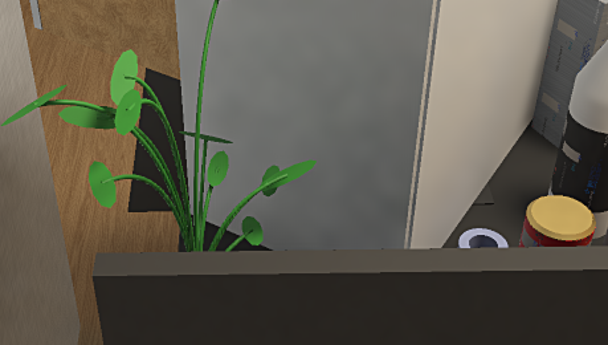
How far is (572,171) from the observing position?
3.493 feet

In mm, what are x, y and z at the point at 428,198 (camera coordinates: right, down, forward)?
(126, 26, 973)

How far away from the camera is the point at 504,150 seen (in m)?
1.203

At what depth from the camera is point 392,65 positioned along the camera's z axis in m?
0.850

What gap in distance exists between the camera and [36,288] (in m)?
1.775

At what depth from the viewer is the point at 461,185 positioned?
1.074m

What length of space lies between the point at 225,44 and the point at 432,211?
0.911 ft

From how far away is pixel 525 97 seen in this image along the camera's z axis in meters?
1.206

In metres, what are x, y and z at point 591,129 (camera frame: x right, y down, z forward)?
(0.301, -0.045, 1.022)

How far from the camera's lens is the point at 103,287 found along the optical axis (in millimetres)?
573

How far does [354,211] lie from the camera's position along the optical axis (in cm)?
97.8

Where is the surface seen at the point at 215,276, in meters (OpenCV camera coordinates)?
(-0.054, 0.063, 0.571)

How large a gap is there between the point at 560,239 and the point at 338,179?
8.72 inches

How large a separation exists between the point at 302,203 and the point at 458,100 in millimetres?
196

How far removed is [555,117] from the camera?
1228 millimetres

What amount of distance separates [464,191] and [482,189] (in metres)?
0.085
